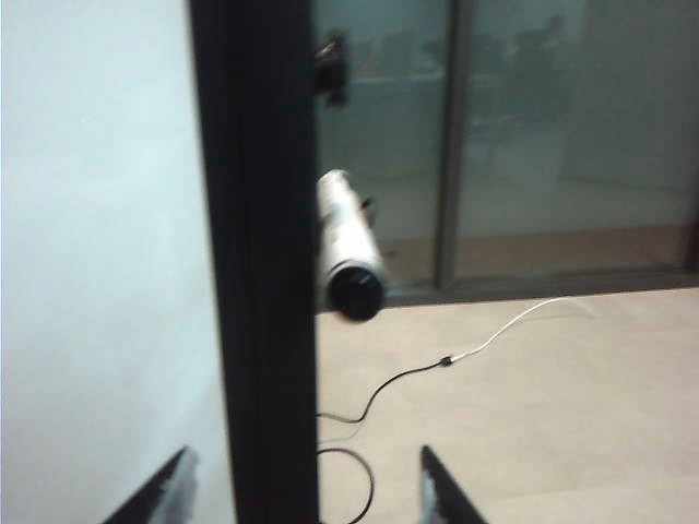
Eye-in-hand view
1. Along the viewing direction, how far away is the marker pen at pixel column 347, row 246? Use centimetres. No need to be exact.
~14 cm
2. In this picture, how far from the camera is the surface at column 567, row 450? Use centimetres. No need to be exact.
~127 cm
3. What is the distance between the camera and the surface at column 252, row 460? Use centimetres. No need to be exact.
~21 cm
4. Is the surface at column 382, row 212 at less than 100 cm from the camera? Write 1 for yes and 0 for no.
0
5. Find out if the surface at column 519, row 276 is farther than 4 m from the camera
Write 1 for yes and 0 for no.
0
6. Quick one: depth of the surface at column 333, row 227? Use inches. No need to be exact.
~6 in
